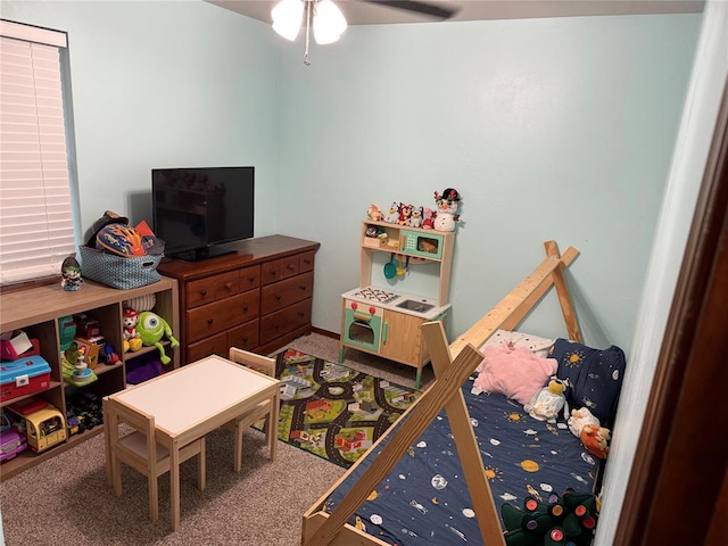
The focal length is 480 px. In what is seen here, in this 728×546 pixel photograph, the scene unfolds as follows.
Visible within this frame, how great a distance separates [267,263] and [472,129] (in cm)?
175

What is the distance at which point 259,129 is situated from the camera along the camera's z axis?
3.95m

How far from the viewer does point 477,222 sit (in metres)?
3.44

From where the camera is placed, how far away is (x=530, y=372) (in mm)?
2678

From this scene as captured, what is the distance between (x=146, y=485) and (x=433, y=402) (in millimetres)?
1760

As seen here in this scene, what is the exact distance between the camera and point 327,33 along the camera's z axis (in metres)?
2.04

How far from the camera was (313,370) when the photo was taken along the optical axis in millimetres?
3609

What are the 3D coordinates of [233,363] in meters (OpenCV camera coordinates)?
(-0.70, 0.49, 2.61)

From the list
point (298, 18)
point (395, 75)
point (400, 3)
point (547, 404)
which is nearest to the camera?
point (298, 18)

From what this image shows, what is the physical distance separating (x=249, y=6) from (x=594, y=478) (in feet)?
11.4

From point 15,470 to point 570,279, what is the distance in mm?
3299

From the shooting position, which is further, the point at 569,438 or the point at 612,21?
the point at 612,21

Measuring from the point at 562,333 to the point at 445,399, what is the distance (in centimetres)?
235

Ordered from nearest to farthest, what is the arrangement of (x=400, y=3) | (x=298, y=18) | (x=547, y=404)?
(x=298, y=18), (x=547, y=404), (x=400, y=3)

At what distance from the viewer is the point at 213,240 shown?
3354 millimetres

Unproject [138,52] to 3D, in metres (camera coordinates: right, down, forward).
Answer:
(-1.38, -1.34, 2.95)

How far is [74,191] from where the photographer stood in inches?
110

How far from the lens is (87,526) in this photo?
81.6 inches

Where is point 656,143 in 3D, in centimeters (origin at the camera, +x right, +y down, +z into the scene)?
(171, -76, 283)

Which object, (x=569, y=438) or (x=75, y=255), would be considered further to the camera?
(x=75, y=255)

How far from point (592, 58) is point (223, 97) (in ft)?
8.25

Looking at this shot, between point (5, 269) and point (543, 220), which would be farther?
point (543, 220)

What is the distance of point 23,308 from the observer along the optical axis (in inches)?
91.2
